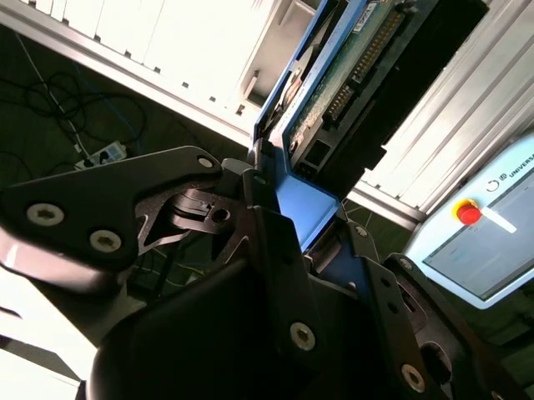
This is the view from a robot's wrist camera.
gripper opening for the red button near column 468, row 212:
2.8 cm
